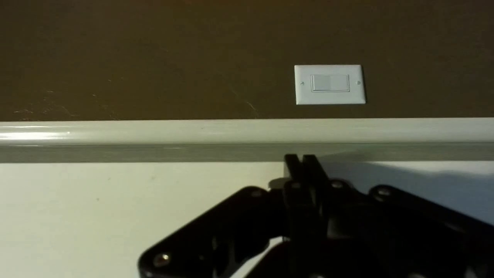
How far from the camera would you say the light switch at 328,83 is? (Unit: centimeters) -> 50.7 cm
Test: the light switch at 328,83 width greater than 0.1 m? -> no
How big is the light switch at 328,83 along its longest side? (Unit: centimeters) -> 12.3 cm
